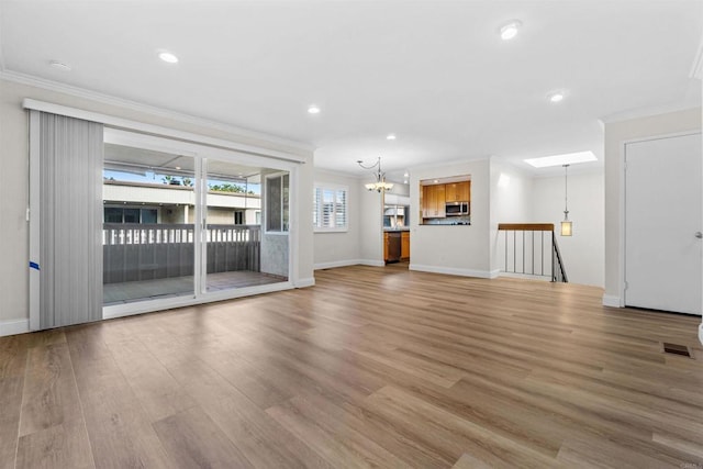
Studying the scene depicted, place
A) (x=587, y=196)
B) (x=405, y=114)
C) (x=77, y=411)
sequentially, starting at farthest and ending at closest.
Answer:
1. (x=587, y=196)
2. (x=405, y=114)
3. (x=77, y=411)

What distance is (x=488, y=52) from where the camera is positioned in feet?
8.73

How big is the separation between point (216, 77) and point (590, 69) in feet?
11.9

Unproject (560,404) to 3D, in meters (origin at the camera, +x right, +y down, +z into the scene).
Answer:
(1.23, 1.00, 1.84)

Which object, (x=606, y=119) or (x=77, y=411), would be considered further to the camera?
(x=606, y=119)

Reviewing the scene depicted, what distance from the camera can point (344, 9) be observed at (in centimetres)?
215

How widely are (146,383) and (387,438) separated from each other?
5.38 feet

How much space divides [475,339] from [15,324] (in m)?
4.44

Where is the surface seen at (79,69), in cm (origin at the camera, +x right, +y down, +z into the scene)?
(-260, -157, 299)

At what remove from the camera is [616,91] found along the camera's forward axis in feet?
11.3

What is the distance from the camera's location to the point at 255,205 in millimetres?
5473

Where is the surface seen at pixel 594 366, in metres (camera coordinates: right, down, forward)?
(1.83, 0.99, 2.36)

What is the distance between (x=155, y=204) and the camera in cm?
421

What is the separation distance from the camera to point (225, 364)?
240cm

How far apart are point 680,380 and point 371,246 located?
277 inches

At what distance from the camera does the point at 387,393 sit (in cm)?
196

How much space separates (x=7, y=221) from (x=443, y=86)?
454 cm

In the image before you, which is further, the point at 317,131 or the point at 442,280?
the point at 442,280

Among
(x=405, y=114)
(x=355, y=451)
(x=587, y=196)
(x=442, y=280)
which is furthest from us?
(x=587, y=196)

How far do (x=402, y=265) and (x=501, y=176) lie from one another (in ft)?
11.3

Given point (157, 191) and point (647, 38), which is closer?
point (647, 38)

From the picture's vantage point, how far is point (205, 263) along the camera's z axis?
4.47 meters

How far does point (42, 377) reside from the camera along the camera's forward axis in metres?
2.18
